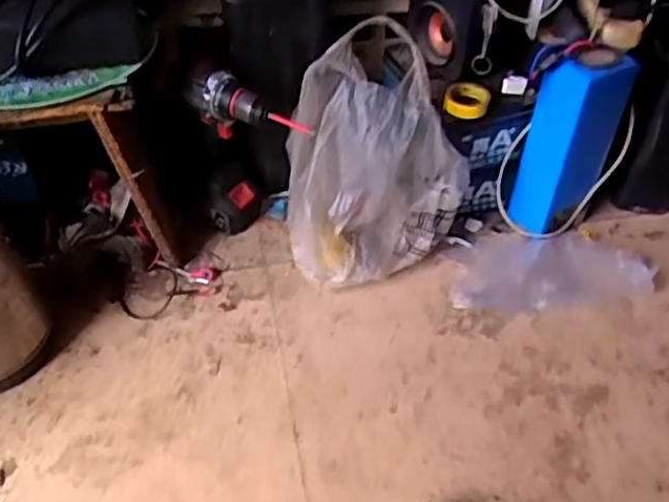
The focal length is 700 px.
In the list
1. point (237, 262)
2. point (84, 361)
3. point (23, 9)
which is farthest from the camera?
point (237, 262)

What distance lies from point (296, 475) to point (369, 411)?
0.371ft

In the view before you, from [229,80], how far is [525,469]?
0.57m

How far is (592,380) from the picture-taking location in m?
0.87

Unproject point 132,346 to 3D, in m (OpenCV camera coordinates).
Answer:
(-0.253, 0.118, 0.891)

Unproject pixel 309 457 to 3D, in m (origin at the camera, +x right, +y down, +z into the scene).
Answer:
(-0.028, 0.227, 0.791)

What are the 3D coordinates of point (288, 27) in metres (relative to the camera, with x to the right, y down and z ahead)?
(-0.057, -0.277, 0.861)

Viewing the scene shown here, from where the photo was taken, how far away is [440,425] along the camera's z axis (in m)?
0.82

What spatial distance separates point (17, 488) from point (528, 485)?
548 millimetres

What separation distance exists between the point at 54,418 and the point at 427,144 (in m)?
0.54

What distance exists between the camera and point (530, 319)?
934 millimetres

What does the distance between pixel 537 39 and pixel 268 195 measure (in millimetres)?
450

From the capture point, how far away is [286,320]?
909 mm

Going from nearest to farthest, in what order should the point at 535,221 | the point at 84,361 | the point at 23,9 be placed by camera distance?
the point at 23,9 → the point at 84,361 → the point at 535,221

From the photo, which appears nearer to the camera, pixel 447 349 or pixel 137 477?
pixel 137 477

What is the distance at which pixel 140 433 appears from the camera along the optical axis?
801 mm

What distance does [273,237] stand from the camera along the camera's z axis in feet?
3.33

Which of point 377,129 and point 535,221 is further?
point 535,221

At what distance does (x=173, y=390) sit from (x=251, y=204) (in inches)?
11.79

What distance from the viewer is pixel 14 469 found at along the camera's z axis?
0.78 m

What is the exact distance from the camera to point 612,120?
955 millimetres

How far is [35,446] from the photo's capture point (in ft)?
2.60

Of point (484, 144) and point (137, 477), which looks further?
point (484, 144)
